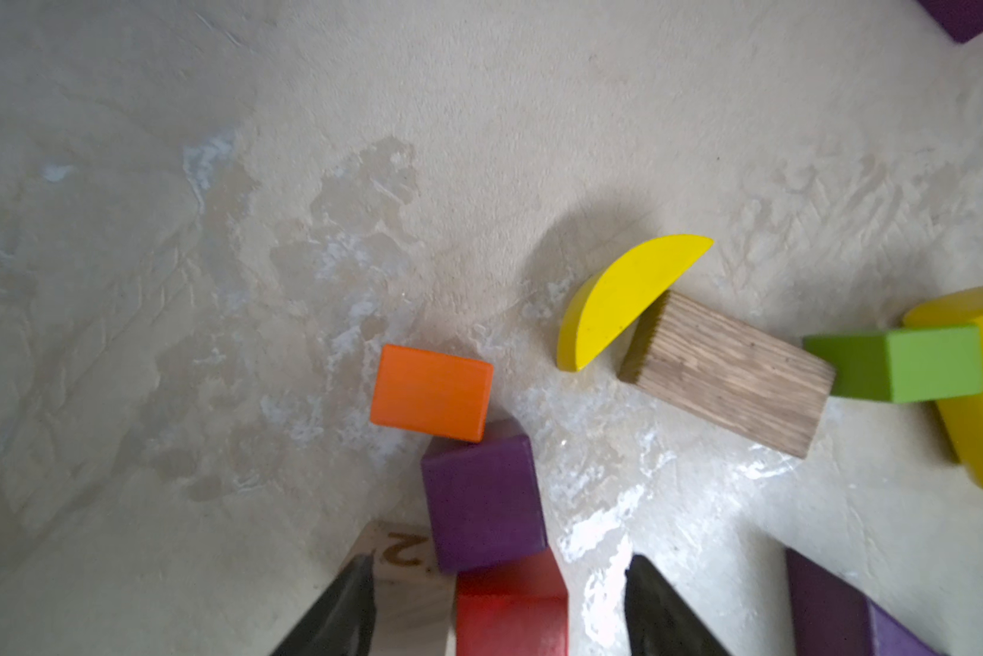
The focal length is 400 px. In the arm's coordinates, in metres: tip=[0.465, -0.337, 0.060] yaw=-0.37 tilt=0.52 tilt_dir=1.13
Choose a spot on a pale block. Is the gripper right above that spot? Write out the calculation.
Pale block: pixel (403, 593)
Where the gripper would land: (501, 565)
Error right in the image: about -0.024 m
Error up in the image: about -0.005 m
Image right, in the arm's axes = (cos(yaw), sin(yaw)) = (cos(-0.37), sin(-0.37)) = (0.932, -0.362)
Image up, in the arm's axes = (-sin(yaw), cos(yaw)) = (0.362, 0.932)
Move = error right * image right + error up * image up = -0.024 * (0.932, -0.362) + (-0.005) * (0.362, 0.932) = (-0.024, 0.004) m
Target = tip + move = (0.465, -0.337) + (-0.024, 0.004) = (0.441, -0.333) m
Distance to move = sqrt((-0.024)^2 + 0.004^2) = 0.024 m
Lined up (within 0.02 m)? 0.024 >= 0.02, so no
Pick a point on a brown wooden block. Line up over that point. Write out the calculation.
Brown wooden block: pixel (729, 374)
Where the gripper would land: (501, 565)
Error right in the image: about 0.068 m
Error up in the image: about 0.043 m
Image right, in the arm's axes = (cos(yaw), sin(yaw)) = (cos(-0.37), sin(-0.37)) = (0.932, -0.362)
Image up, in the arm's axes = (-sin(yaw), cos(yaw)) = (0.362, 0.932)
Move = error right * image right + error up * image up = 0.068 * (0.932, -0.362) + 0.043 * (0.362, 0.932) = (0.079, 0.015) m
Target = tip + move = (0.465, -0.337) + (0.079, 0.015) = (0.544, -0.322) m
Distance to move = sqrt(0.079^2 + 0.015^2) = 0.080 m
Lined up before the move (within 0.02 m)? 0.080 >= 0.02, so no
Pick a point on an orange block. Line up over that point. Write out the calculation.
Orange block: pixel (431, 393)
Where the gripper would land: (501, 565)
Error right in the image: about -0.017 m
Error up in the image: about 0.039 m
Image right, in the arm's axes = (cos(yaw), sin(yaw)) = (cos(-0.37), sin(-0.37)) = (0.932, -0.362)
Image up, in the arm's axes = (-sin(yaw), cos(yaw)) = (0.362, 0.932)
Move = error right * image right + error up * image up = -0.017 * (0.932, -0.362) + 0.039 * (0.362, 0.932) = (-0.002, 0.043) m
Target = tip + move = (0.465, -0.337) + (-0.002, 0.043) = (0.463, -0.294) m
Distance to move = sqrt((-0.002)^2 + 0.043^2) = 0.043 m
Lined up before the move (within 0.02 m)? 0.043 >= 0.02, so no
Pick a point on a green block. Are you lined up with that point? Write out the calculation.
Green block: pixel (900, 364)
Where the gripper would land: (501, 565)
Error right in the image: about 0.110 m
Error up in the image: about 0.045 m
Image right, in the arm's axes = (cos(yaw), sin(yaw)) = (cos(-0.37), sin(-0.37)) = (0.932, -0.362)
Image up, in the arm's axes = (-sin(yaw), cos(yaw)) = (0.362, 0.932)
Move = error right * image right + error up * image up = 0.110 * (0.932, -0.362) + 0.045 * (0.362, 0.932) = (0.119, 0.002) m
Target = tip + move = (0.465, -0.337) + (0.119, 0.002) = (0.584, -0.335) m
Distance to move = sqrt(0.119^2 + 0.002^2) = 0.119 m
Lined up (within 0.02 m)? 0.119 >= 0.02, so no
